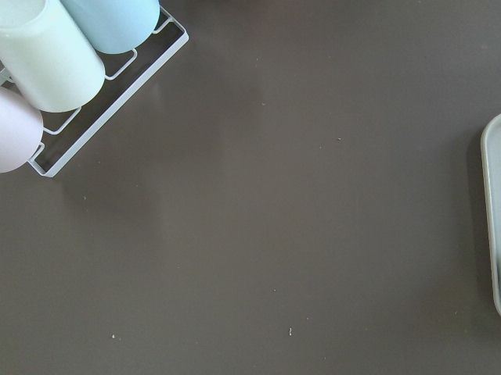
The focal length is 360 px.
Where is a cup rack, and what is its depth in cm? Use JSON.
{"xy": [77, 125], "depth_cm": 41.0}
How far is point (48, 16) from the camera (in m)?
0.265
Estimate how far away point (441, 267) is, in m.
0.364
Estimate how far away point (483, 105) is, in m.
0.378
